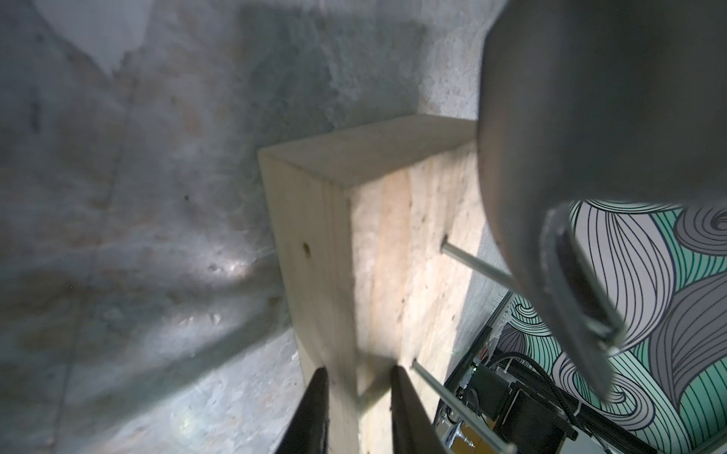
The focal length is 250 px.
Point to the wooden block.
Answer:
(315, 244)

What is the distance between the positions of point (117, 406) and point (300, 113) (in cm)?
8.8

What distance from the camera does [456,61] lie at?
0.389 ft

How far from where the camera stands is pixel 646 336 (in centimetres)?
50.5

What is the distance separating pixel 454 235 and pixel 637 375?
0.769 metres

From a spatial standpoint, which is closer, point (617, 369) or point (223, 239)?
point (223, 239)

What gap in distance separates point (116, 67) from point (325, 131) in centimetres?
4.9

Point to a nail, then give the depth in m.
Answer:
[432, 383], 0.102 m

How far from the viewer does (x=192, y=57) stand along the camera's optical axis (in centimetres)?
5.3

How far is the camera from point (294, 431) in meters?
0.066

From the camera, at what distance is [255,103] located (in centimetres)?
6.4

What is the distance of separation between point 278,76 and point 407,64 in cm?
5.5

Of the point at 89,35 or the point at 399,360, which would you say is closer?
the point at 89,35

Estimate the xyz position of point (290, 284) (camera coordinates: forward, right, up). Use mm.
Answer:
(86, -23, -17)

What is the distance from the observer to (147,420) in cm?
7.3

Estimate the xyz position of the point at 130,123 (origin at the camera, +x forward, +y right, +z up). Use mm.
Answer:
(50, -45, 20)

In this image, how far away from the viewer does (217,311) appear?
77 millimetres

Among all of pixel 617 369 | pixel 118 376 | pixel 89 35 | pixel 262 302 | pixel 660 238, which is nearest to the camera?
pixel 89 35

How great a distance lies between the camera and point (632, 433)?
577 mm
